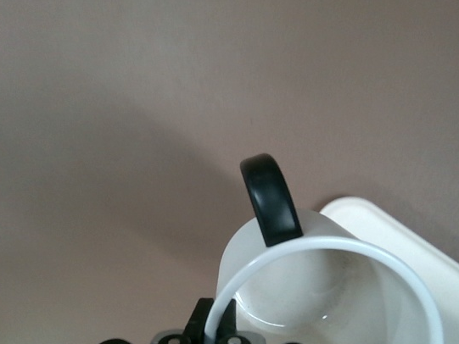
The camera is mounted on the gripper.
1. If I'm looking through this camera, how far away is the black handle?
A: 0.256 m
B: 0.129 m
C: 0.508 m
B
2. Not the length, the width: how wide is the black handle?
0.015 m
3. Guess the length of the black handle.
A: 0.021 m
B: 0.006 m
C: 0.037 m
D: 0.011 m
C
